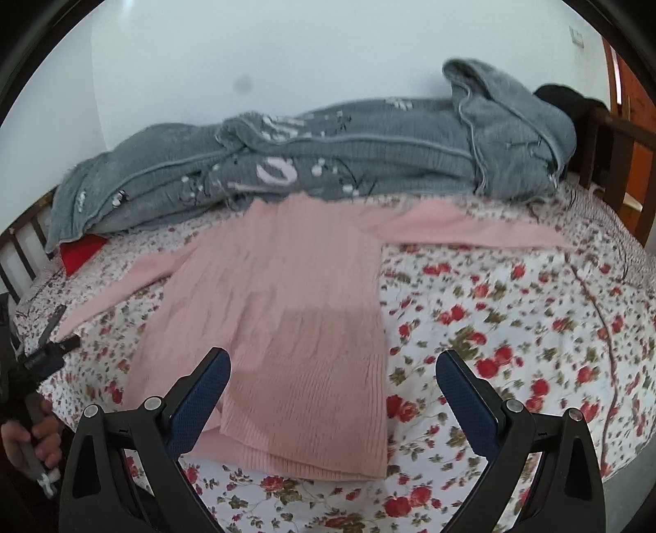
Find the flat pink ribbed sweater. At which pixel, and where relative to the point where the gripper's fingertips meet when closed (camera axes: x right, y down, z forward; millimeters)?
[295,287], offset (-48, -27, 191)

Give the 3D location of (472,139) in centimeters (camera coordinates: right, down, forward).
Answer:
(31.0, -31.3, 43.6)

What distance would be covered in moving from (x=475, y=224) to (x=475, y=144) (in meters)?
0.215

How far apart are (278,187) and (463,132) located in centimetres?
44.9

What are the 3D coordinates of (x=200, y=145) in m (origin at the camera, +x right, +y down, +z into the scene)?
(-0.365, -0.371, 0.555)

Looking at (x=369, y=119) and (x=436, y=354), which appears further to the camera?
(x=369, y=119)

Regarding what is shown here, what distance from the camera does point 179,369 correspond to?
0.240 meters

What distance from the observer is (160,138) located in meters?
0.539

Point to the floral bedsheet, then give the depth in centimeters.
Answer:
[513, 312], 22.8 centimeters

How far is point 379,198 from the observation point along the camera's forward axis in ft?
1.714

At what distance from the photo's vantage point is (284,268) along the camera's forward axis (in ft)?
1.175

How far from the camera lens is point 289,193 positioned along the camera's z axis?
0.558 meters

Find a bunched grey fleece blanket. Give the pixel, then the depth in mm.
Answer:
[328, 164], 516 mm

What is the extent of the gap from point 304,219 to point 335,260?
16.4 centimetres

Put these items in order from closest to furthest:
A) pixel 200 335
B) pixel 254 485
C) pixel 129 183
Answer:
pixel 254 485, pixel 200 335, pixel 129 183

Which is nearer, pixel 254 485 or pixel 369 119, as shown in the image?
pixel 254 485

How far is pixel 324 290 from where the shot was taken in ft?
1.015

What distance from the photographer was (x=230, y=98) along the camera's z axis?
0.674m

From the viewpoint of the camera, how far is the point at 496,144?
40.6 centimetres

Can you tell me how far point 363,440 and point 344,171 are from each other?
504mm
